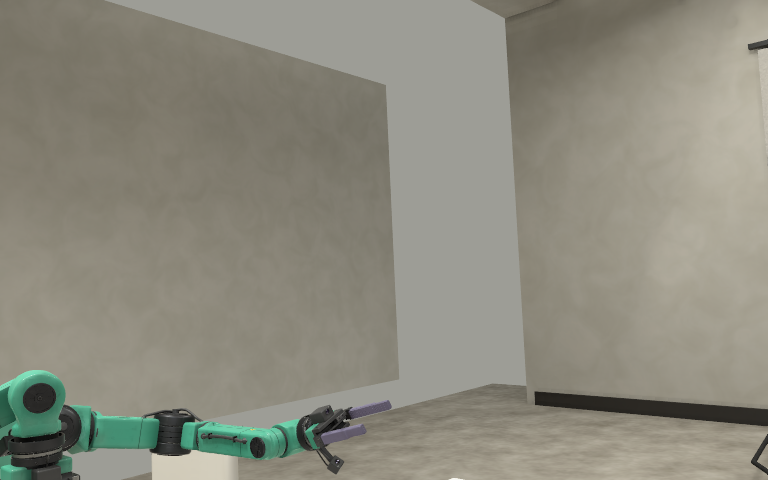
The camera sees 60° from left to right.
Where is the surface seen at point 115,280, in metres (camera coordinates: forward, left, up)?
(6.360, 2.556, -0.385)

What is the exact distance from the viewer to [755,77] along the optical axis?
5.70 m

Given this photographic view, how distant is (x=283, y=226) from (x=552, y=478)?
15.126 ft

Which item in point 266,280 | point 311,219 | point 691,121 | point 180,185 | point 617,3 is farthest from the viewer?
point 311,219

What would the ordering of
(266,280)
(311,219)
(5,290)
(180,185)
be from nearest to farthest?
1. (5,290)
2. (180,185)
3. (266,280)
4. (311,219)

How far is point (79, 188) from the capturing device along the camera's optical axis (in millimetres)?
6170

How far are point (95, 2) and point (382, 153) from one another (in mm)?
4232

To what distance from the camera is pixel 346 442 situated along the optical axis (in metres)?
5.66

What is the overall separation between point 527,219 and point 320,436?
20.048 ft

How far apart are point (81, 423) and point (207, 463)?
54.5cm

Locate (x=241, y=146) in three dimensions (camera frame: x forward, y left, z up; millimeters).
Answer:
(7607, 1622, 1064)

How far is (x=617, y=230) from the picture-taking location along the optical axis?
645.6 cm

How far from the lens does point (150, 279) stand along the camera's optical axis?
663.2 centimetres

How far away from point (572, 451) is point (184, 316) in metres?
4.02

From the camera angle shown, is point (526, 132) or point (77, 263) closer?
point (77, 263)

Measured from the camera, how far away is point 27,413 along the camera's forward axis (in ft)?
2.95

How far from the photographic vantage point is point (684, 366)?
19.759 ft

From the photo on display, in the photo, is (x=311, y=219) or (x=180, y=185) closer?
(x=180, y=185)

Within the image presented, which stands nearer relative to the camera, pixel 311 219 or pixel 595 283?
pixel 595 283

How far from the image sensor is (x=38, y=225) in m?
5.87

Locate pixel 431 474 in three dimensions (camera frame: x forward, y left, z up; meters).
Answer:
(4.597, -0.327, -1.613)

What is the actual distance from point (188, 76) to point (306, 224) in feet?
7.30

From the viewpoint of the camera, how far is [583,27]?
22.091 ft
